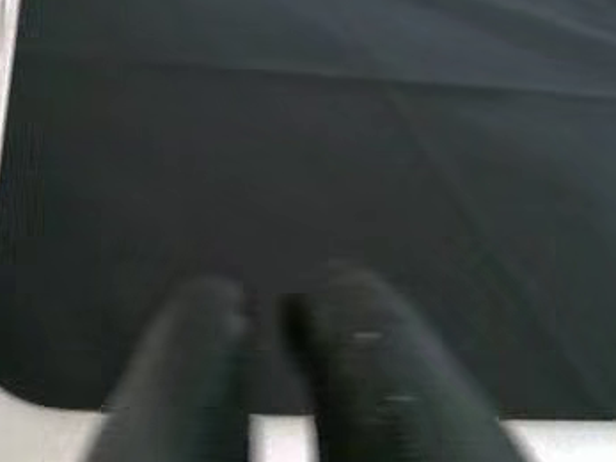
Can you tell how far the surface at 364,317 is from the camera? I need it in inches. 3.2
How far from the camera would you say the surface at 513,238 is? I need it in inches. 12.1
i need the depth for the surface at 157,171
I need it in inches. 10.7
